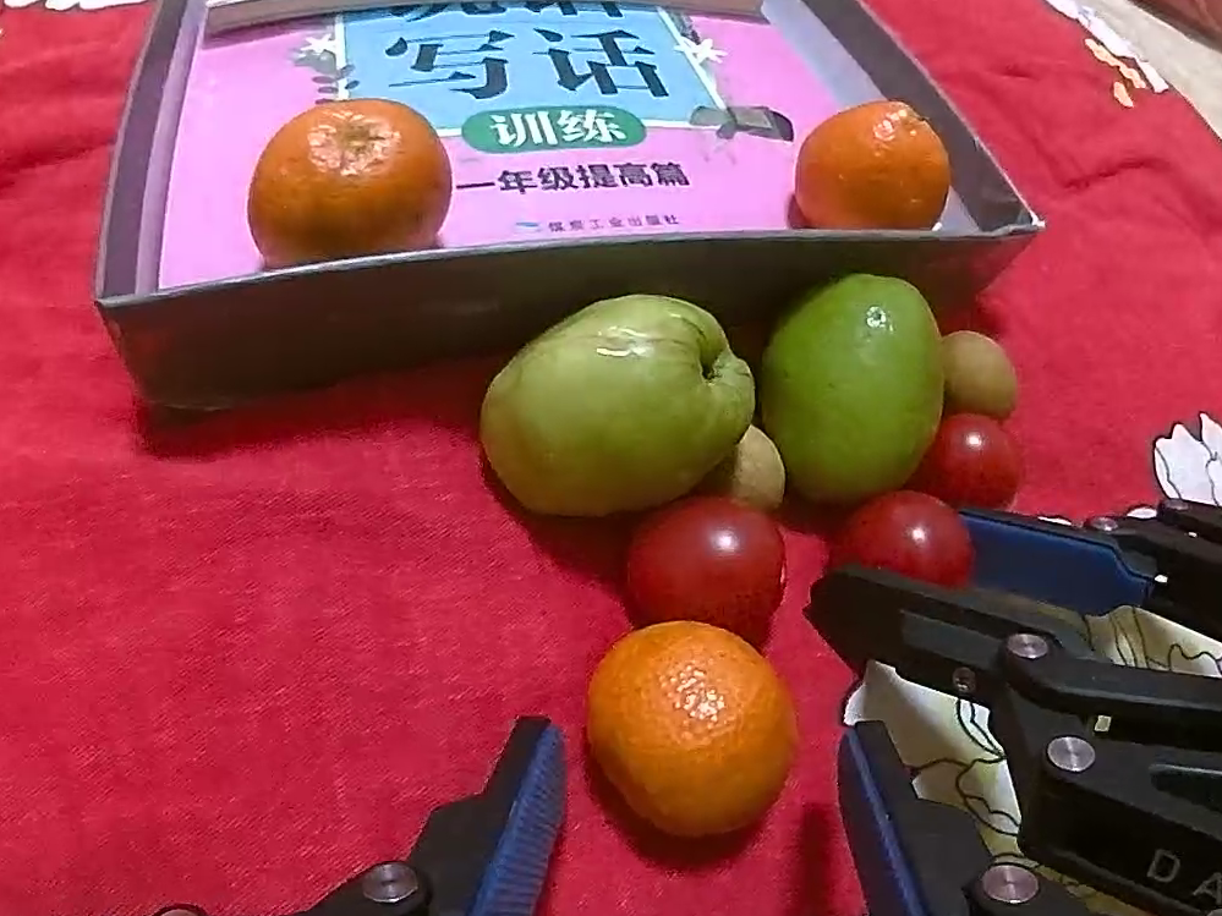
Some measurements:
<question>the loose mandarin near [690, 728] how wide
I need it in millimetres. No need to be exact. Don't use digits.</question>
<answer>Thirty-five millimetres.</answer>
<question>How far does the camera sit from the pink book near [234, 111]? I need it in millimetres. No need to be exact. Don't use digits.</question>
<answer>One hundred forty-nine millimetres.</answer>
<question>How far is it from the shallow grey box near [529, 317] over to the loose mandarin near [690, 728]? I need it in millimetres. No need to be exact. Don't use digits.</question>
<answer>Eighty-four millimetres.</answer>
